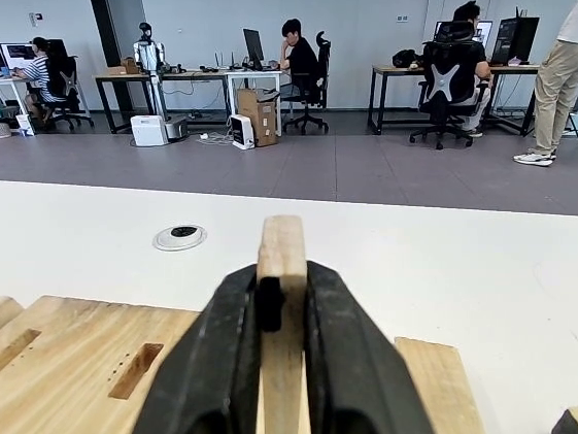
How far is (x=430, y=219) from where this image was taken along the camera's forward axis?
0.40 metres

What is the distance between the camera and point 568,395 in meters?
0.19

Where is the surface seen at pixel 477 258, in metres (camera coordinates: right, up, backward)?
(0.198, -0.044, -0.327)

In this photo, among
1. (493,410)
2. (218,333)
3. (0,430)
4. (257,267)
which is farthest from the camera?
(493,410)

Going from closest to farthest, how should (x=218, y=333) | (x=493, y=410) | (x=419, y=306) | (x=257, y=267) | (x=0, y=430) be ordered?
(x=218, y=333) < (x=257, y=267) < (x=0, y=430) < (x=493, y=410) < (x=419, y=306)

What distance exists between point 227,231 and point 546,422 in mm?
335

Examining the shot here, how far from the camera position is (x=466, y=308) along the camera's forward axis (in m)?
0.27

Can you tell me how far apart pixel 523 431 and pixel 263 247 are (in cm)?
20.2

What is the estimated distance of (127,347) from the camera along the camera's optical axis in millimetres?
174

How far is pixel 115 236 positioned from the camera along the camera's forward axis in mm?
392

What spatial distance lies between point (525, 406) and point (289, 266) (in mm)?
209

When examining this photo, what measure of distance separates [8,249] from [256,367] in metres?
0.44

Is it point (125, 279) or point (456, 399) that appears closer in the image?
point (456, 399)

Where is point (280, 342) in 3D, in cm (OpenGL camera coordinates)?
(-0.2, -3.5, -8.4)

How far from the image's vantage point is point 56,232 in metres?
0.40

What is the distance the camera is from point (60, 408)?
14.5 cm

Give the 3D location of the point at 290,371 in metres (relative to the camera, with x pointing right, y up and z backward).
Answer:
(0.000, -0.045, -0.089)

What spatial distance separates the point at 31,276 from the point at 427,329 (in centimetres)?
38.9

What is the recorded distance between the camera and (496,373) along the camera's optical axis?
0.685 ft

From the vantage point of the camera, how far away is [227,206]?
456 mm

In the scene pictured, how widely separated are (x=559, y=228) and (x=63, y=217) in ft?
2.10

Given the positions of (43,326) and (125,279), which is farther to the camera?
(125,279)
